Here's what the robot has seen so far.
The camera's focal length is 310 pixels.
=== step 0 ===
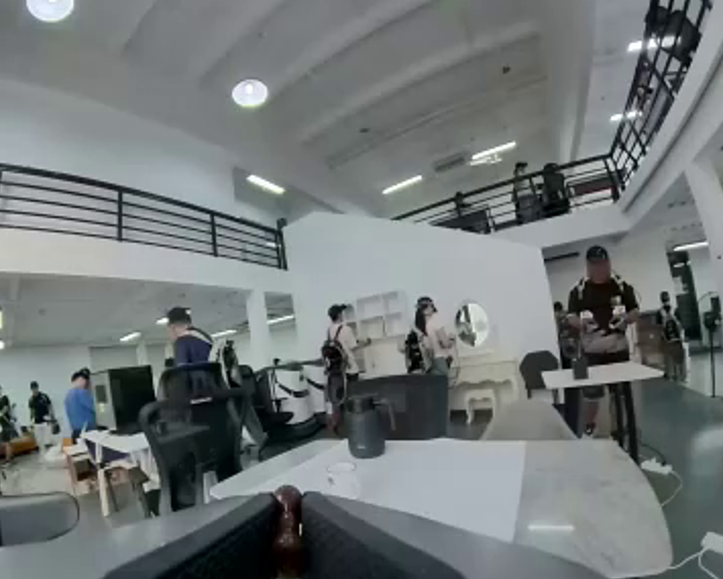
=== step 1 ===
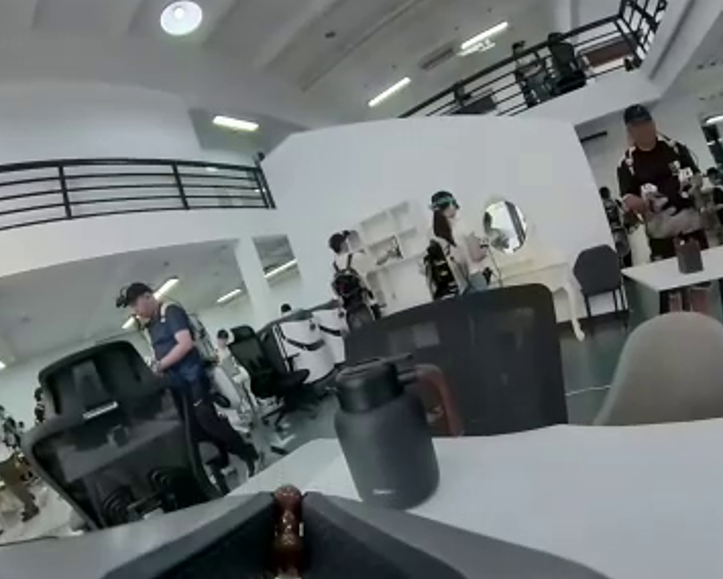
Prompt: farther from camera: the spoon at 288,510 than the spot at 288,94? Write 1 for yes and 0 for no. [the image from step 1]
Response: 0

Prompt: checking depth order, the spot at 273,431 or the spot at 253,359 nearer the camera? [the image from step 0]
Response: the spot at 273,431

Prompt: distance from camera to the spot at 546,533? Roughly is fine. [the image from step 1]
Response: 0.3 meters

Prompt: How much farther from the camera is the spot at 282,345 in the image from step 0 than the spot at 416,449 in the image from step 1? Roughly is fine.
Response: 5.0 meters

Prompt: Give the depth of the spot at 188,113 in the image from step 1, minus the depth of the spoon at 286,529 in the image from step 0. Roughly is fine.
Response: 4.0 meters

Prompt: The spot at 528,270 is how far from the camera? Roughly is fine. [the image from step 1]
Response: 3.1 meters

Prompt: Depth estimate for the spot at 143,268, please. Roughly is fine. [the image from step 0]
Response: 3.2 meters

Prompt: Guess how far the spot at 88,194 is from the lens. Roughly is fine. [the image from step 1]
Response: 2.7 meters

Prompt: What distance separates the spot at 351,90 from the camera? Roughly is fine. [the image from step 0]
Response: 5.2 meters

